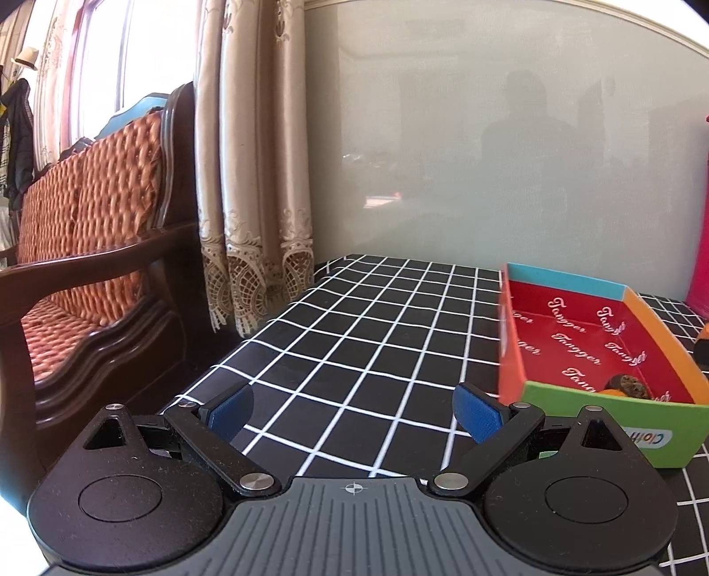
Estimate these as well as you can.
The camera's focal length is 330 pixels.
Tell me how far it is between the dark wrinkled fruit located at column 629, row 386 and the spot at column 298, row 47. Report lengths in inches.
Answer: 26 inches
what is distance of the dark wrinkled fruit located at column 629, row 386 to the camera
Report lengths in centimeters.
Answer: 18 centimeters
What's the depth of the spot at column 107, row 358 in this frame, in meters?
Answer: 0.47 meters
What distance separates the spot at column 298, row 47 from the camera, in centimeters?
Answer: 45 centimeters
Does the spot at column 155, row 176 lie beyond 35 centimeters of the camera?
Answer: yes
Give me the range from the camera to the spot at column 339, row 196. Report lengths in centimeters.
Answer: 61 centimeters
